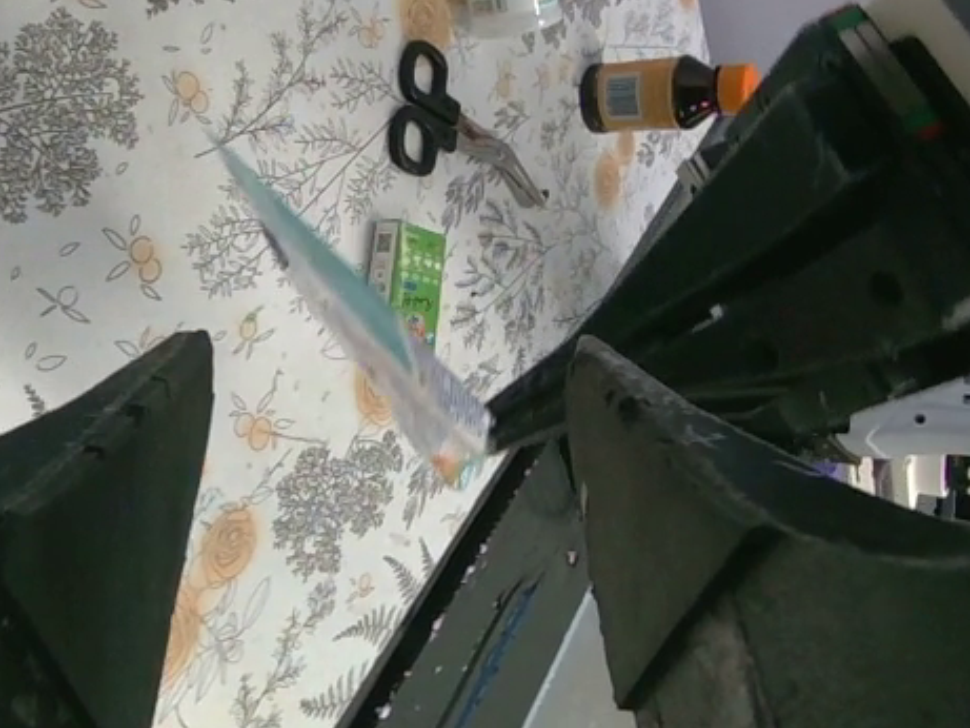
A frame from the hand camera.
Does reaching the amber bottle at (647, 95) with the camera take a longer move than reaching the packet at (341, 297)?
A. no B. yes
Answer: B
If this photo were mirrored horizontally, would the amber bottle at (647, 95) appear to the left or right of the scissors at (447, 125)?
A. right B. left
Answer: B
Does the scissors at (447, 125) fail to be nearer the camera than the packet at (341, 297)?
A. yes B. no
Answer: A
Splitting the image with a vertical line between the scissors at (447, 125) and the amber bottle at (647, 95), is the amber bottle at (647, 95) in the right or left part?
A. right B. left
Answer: A
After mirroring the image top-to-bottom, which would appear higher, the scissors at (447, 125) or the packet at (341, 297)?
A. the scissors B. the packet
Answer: B
